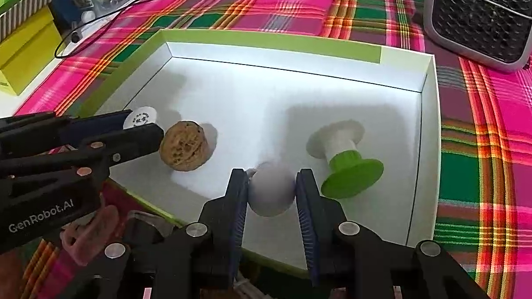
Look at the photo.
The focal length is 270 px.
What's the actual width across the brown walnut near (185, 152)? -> 29 mm.
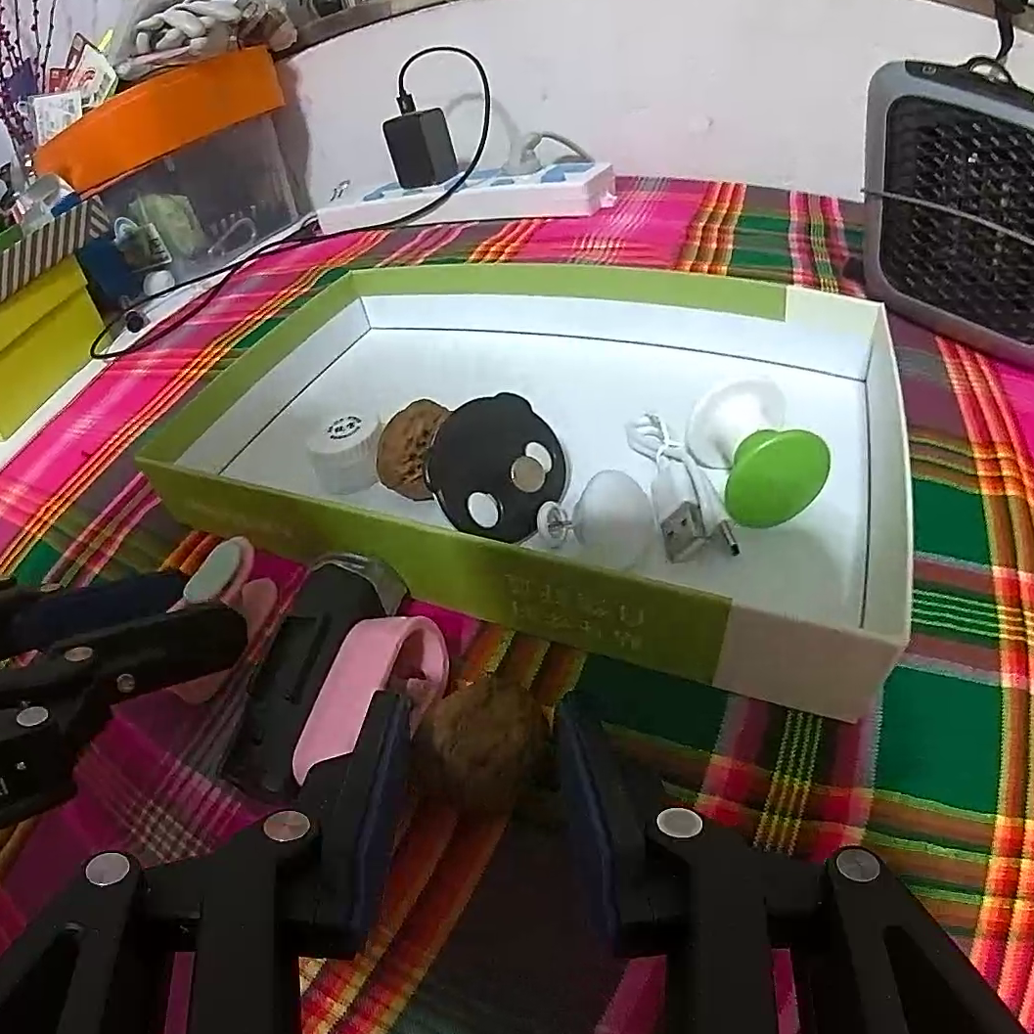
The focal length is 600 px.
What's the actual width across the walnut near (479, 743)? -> 24 mm.
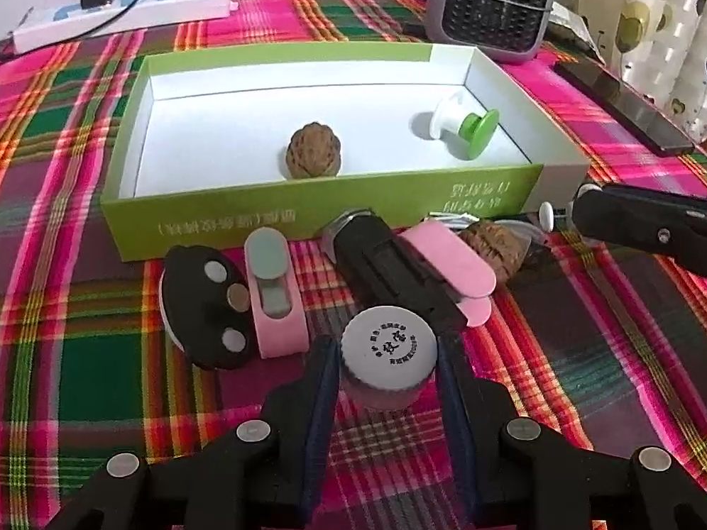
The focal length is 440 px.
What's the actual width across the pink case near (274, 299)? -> 17 mm.
